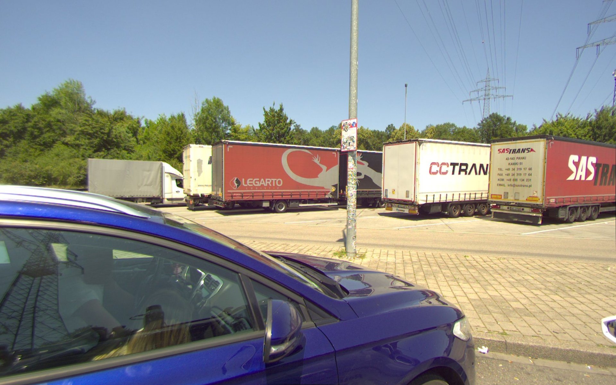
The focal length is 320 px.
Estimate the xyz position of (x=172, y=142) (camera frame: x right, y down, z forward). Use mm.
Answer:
(-15953, -5761, 36600)

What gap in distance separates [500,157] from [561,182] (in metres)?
2.95

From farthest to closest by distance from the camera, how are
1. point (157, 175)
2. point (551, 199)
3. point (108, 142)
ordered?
point (108, 142) > point (157, 175) > point (551, 199)

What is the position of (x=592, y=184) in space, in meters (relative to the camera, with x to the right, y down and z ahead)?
(15.23, -0.53, 17.06)

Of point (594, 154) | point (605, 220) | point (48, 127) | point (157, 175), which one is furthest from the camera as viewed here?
point (48, 127)

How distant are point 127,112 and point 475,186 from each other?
51.5m

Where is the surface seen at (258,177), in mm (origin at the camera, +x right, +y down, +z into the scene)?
(-3028, -969, 18348)

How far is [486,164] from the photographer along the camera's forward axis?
1600cm

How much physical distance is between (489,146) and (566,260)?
1137 cm

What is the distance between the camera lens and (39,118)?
4032 centimetres

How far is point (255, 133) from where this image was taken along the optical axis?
45703mm

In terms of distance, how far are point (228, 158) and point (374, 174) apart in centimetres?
1070

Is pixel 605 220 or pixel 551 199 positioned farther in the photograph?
pixel 605 220

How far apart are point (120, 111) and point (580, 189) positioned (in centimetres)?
5012

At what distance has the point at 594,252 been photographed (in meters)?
7.84

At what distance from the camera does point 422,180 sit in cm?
1611

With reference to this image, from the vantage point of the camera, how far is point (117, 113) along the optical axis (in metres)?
44.3

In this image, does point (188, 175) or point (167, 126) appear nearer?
point (188, 175)

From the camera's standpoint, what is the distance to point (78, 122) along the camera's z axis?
37.3 meters

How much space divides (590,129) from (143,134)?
55.8m

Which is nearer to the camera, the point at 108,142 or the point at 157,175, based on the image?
the point at 157,175

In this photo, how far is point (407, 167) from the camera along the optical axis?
636 inches

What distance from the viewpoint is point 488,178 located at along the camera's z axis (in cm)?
1636
